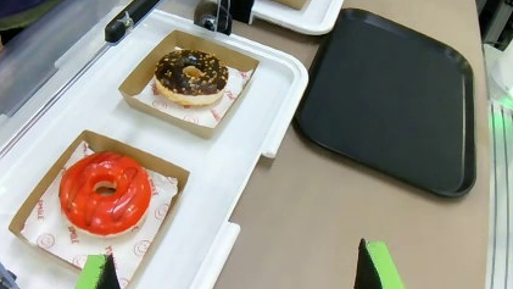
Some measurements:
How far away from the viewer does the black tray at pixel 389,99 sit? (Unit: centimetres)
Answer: 60.2 centimetres
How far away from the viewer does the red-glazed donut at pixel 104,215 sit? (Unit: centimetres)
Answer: 40.4 centimetres
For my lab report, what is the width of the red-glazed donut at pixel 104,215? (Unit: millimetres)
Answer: 89 millimetres
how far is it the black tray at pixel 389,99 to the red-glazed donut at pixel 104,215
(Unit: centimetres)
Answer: 43.2 centimetres
